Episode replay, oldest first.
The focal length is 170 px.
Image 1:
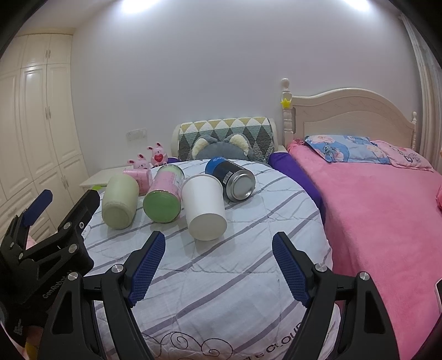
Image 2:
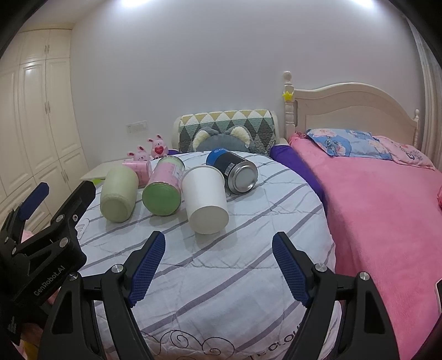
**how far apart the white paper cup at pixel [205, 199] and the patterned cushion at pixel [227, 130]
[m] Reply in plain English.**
Just about 0.886 m.

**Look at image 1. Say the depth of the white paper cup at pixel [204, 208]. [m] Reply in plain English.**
Depth: 0.216 m.

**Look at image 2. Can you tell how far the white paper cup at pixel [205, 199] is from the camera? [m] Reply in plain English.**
The white paper cup at pixel [205, 199] sits about 0.210 m away.

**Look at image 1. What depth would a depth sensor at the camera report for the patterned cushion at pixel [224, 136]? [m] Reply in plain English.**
That's 1.090 m.

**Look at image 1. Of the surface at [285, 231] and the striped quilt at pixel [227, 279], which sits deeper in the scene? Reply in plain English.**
The surface at [285, 231] is the farther one.

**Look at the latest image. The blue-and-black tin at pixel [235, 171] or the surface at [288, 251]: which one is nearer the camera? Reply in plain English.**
Looks like the surface at [288, 251].

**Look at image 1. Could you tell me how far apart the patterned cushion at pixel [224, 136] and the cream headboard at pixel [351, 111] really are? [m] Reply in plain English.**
~1.084 m

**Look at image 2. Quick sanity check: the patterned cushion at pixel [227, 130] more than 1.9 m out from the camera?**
no

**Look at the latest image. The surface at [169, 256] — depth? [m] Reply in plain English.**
It's 0.199 m away.

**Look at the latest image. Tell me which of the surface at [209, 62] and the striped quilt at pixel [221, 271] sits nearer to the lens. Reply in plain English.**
Looks like the striped quilt at pixel [221, 271].

